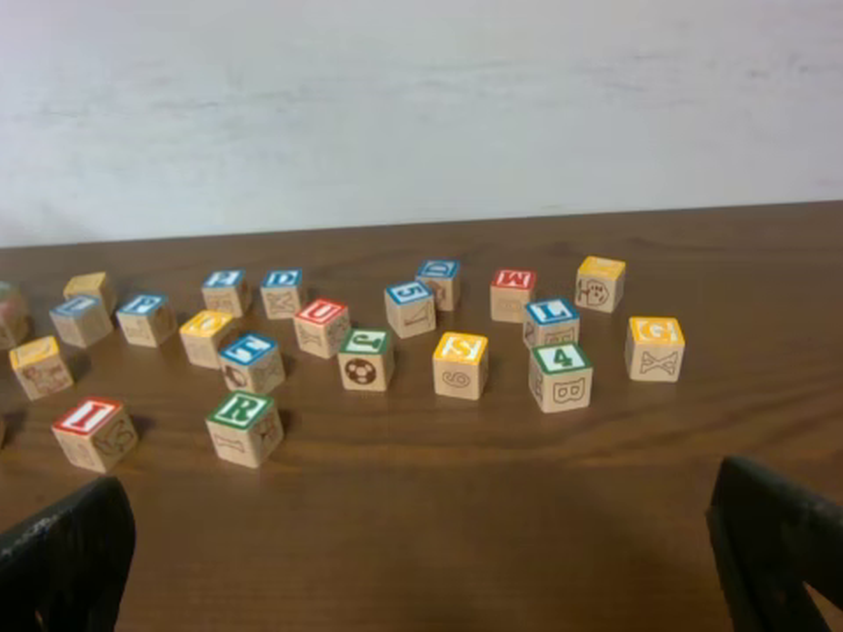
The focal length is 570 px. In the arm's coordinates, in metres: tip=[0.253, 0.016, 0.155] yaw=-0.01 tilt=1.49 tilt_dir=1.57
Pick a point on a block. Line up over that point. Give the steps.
Block: pixel (95, 432)
Where the gripper would land: below the image
Offset right in the image ≈ -0.195 m
Offset up in the image ≈ 0.184 m
Image right, in the arm's axes = (cos(yaw), sin(yaw)) = (cos(-0.01), sin(-0.01)) = (1.000, -0.010)
Image up, in the arm's axes = (-sin(yaw), cos(yaw)) = (0.010, 1.000)
Move = offset right · image right + offset up · image up = -0.195 · (1.000, -0.010) + 0.184 · (0.010, 1.000) = (-0.193, 0.186) m
New position = tip + move = (0.253, 0.016) + (-0.193, 0.186) = (0.060, 0.202) m
Distance to move = √((-0.193)² + 0.186²) = 0.268 m
Already lined up (within 0.02 m)? 0.268 ≥ 0.02, so no
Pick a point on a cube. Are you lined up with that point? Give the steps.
Cube: pixel (244, 423)
Where the gripper would land: below the image
Offset right in the image ≈ -0.105 m
Offset up in the image ≈ 0.181 m
Image right, in the arm's axes = (cos(yaw), sin(yaw)) = (cos(-0.01), sin(-0.01)) = (1.000, -0.010)
Image up, in the arm's axes = (-sin(yaw), cos(yaw)) = (0.010, 1.000)
Move = offset right · image right + offset up · image up = -0.105 · (1.000, -0.010) + 0.181 · (0.010, 1.000) = (-0.103, 0.182) m
New position = tip + move = (0.253, 0.016) + (-0.103, 0.182) = (0.150, 0.198) m
Distance to move = √((-0.103)² + 0.182²) = 0.209 m
Lined up (within 0.02 m)? 0.209 ≥ 0.02, so no
